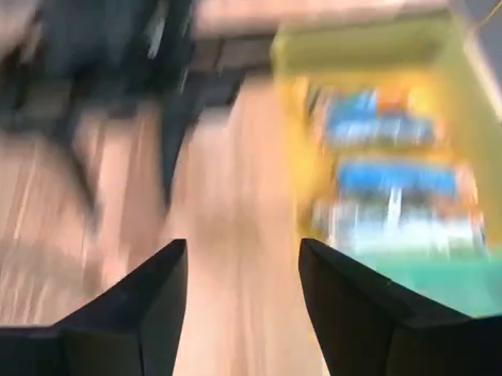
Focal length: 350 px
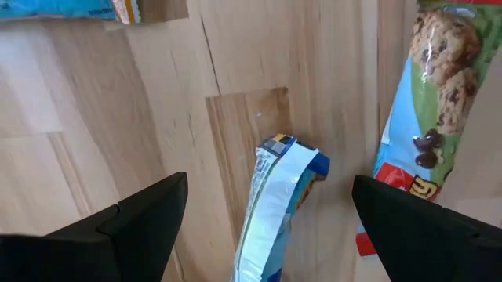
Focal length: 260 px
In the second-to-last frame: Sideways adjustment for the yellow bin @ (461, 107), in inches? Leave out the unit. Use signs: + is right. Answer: +9.7
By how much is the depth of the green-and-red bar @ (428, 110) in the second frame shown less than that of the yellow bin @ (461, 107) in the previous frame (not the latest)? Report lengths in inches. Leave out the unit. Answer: 9.5
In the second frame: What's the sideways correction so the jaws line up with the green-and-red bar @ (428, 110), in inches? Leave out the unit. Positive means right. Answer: +2.5
